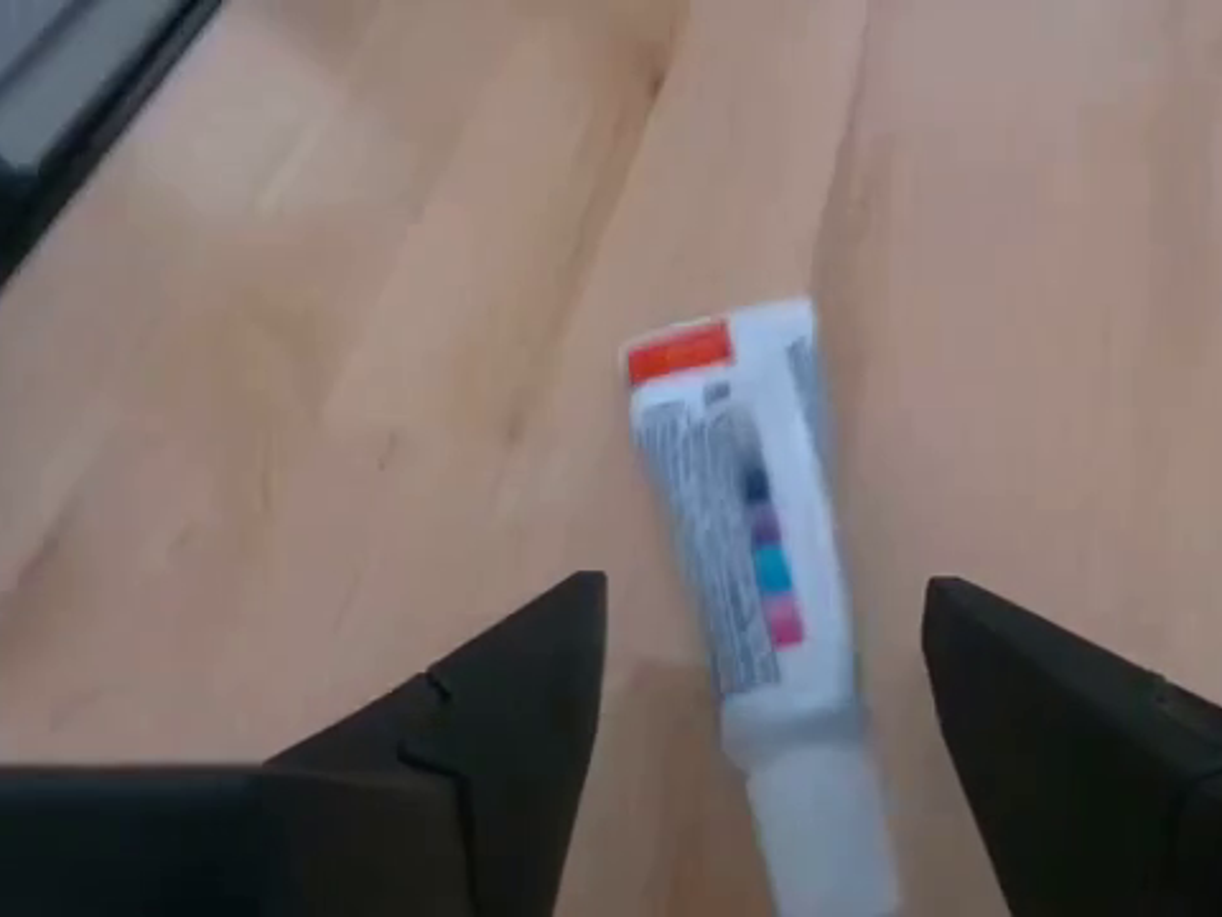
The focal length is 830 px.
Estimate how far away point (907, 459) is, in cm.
14.3
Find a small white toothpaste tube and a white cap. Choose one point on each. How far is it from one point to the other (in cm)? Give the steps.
Small white toothpaste tube: at (780, 620), depth: about 11.4 cm
White cap: at (815, 788), depth: about 11.9 cm
Difference in the image plane: about 2.6 cm
Depth difference = 11.9 - 11.4 = 0.5 cm
Total distance = sqrt(difference in the image plane^2 + depth difference^2) = sqrt(2.6^2 + 0.5^2) = 2.6 cm
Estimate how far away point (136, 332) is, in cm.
18.6
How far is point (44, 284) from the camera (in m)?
0.199
